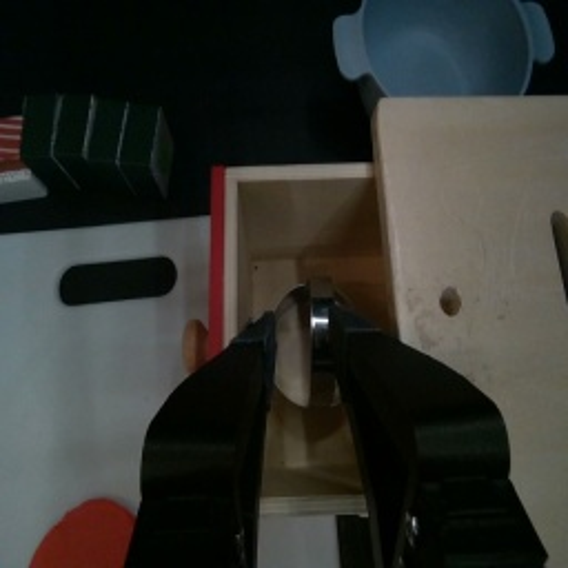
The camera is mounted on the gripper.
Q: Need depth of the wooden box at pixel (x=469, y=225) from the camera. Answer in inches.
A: Around 5.3 inches.
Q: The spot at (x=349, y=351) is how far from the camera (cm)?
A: About 11.4 centimeters from the camera.
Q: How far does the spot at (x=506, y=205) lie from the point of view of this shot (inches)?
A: It's roughly 5.4 inches from the lens.
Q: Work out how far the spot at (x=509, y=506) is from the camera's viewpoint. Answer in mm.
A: 68 millimeters.
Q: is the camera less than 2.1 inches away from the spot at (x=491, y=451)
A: no
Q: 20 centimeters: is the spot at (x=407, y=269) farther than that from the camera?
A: no
